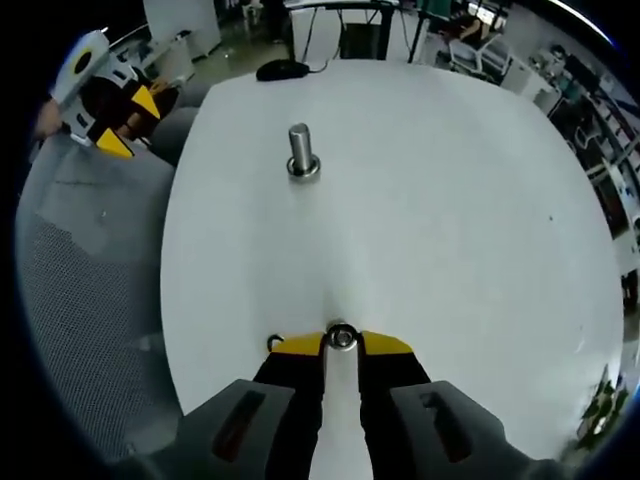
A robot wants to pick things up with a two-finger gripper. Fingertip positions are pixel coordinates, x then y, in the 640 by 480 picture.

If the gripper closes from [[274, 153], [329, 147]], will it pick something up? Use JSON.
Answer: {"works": true}

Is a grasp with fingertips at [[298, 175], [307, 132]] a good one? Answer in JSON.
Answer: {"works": true}

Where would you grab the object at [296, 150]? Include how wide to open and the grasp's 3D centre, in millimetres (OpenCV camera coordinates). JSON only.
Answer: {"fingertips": [[281, 155], [322, 151]], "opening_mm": 41, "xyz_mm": [-33, -85, 196]}

